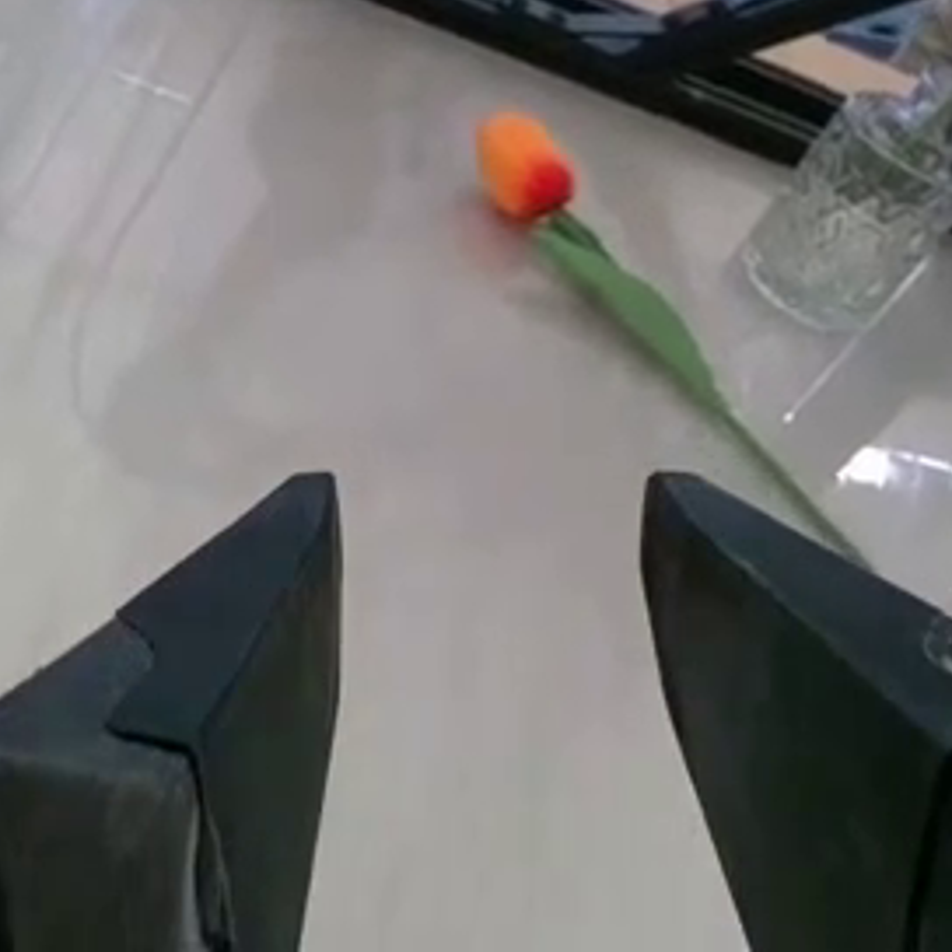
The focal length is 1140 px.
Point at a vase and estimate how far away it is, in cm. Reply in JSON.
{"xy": [887, 183], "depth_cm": 44.0}
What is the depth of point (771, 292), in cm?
47.9
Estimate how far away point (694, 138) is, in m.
0.558
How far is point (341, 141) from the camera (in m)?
0.448
